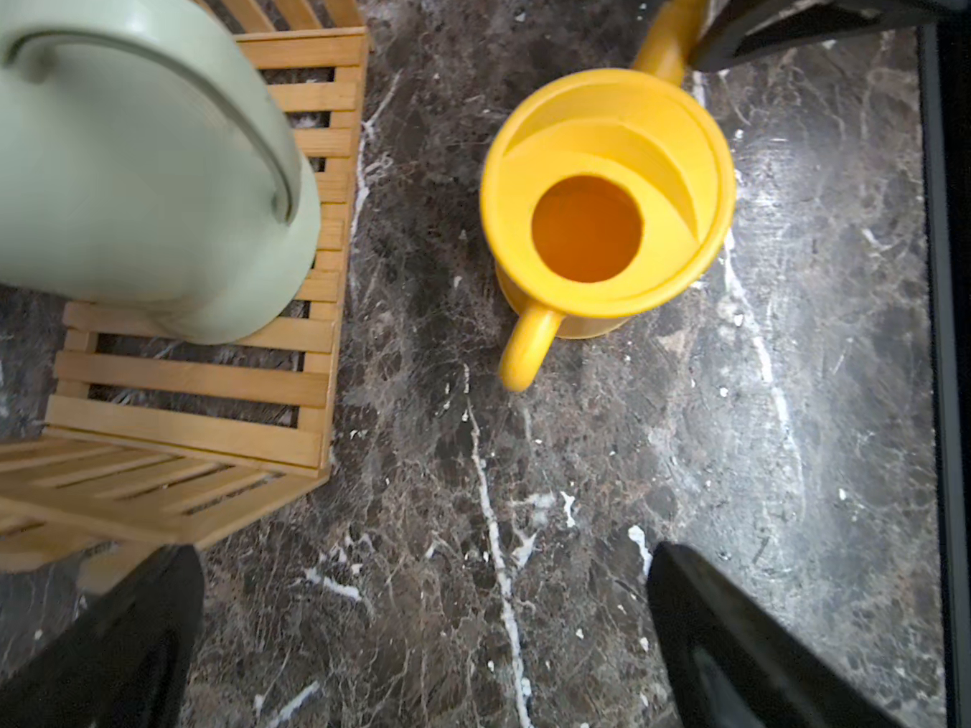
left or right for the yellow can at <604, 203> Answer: right
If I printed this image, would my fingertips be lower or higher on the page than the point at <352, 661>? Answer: higher
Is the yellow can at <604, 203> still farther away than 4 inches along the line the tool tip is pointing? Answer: yes
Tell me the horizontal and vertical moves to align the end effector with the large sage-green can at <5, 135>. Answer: 4.8 inches to the left; 2.5 inches up
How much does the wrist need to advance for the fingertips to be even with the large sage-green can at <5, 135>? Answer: ~3.3 inches
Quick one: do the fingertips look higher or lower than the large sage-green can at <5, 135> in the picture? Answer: lower
